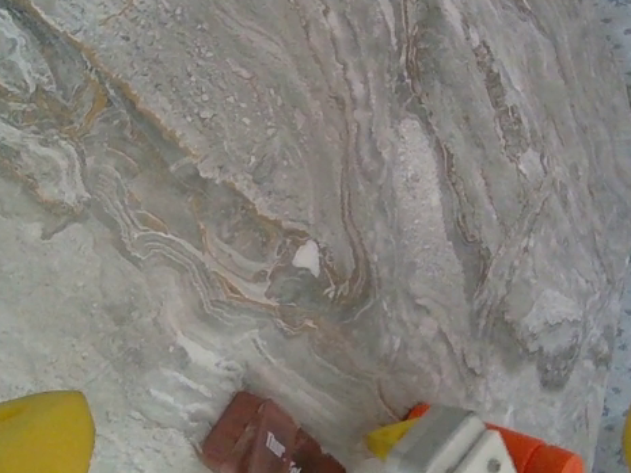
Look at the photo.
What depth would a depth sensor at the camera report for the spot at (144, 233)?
0.231 m
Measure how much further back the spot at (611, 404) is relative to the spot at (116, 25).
0.522 m
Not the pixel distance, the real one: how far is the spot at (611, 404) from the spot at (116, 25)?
0.795 m
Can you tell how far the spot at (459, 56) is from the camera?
0.389 m
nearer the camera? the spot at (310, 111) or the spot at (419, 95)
the spot at (310, 111)
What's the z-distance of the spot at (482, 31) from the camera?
0.411 m
